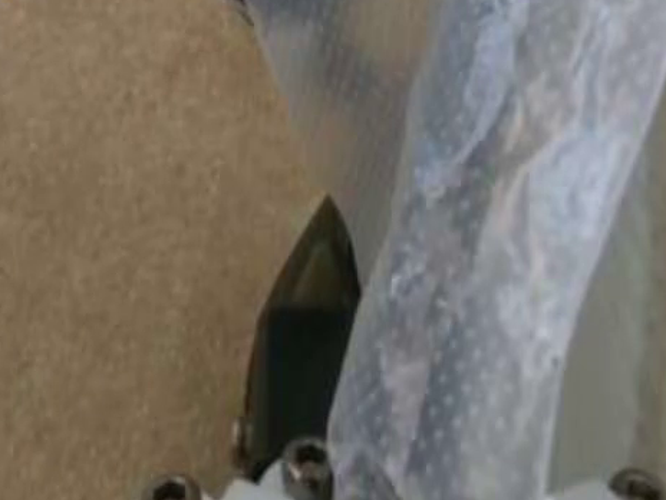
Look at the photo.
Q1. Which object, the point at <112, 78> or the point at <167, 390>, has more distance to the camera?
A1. The point at <112, 78>.

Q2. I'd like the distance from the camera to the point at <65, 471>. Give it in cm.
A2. About 37.4 centimeters.

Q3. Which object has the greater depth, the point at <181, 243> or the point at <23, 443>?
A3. The point at <181, 243>.

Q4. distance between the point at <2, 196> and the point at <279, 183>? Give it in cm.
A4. About 17.7 centimeters.

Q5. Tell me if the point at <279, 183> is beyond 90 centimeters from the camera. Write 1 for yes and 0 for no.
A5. 0

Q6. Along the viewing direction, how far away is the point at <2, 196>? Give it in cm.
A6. About 42.1 centimeters.

